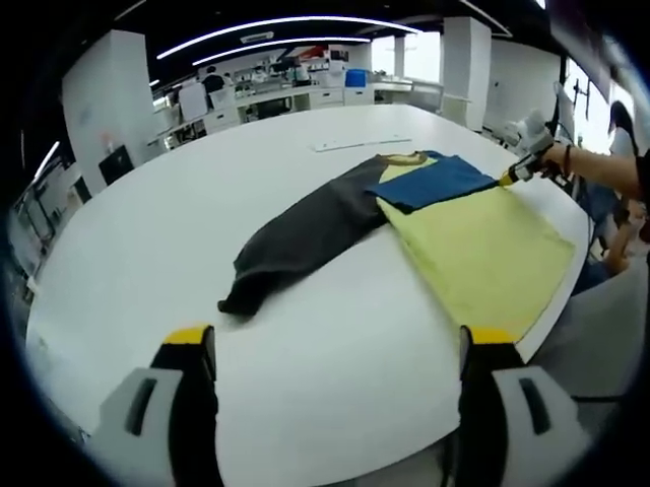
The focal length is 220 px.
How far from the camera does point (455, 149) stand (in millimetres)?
527

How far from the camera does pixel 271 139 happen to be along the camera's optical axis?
2.049ft

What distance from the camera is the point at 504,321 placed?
0.175 meters

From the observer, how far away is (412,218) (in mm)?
302

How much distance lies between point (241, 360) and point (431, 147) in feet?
2.089

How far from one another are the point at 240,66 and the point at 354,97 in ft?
15.524

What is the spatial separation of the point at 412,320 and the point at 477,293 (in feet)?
0.299

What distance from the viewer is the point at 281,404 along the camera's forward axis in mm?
142

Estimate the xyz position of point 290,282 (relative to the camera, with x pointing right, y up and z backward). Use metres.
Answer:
(-0.050, -0.049, -0.238)

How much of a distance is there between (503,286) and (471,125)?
187.75 inches

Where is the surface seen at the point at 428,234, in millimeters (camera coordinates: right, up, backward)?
(129, 6, -278)

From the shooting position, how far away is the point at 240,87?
12.319ft

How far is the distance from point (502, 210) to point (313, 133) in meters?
0.580

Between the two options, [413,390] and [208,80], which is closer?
[413,390]

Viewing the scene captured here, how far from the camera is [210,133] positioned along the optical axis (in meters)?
1.784

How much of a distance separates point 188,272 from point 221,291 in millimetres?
77

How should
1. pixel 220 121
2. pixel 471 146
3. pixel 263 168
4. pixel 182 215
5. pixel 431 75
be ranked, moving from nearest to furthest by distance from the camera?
pixel 182 215
pixel 263 168
pixel 471 146
pixel 220 121
pixel 431 75

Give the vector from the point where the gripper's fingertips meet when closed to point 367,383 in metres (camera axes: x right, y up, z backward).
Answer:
(0.031, -0.076, -0.032)

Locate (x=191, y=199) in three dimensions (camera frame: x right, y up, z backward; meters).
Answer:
(-0.321, 0.090, -0.397)

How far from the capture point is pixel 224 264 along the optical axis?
0.260 meters

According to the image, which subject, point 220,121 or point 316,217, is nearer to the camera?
point 316,217

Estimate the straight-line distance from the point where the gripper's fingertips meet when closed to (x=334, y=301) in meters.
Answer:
0.095

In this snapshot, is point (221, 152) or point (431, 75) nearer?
point (221, 152)

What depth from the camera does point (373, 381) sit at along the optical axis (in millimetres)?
156

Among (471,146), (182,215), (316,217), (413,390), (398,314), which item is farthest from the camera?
(471,146)

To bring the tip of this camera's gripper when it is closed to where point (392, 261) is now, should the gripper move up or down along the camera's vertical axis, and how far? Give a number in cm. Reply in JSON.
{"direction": "up", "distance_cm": 2.4}

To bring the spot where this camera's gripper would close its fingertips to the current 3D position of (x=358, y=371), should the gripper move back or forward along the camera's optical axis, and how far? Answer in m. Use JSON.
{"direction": "forward", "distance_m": 0.040}
